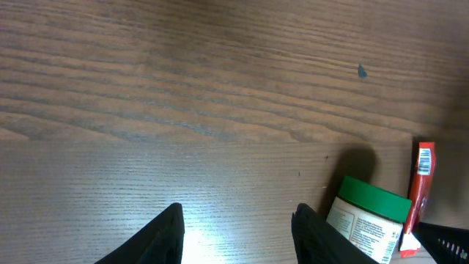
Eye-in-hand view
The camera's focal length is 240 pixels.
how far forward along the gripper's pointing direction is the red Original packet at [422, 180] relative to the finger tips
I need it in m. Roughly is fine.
0.17 metres
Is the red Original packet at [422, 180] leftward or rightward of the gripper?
right
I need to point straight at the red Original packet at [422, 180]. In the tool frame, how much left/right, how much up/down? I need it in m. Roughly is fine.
right by 0.24 metres, down by 0.12 metres
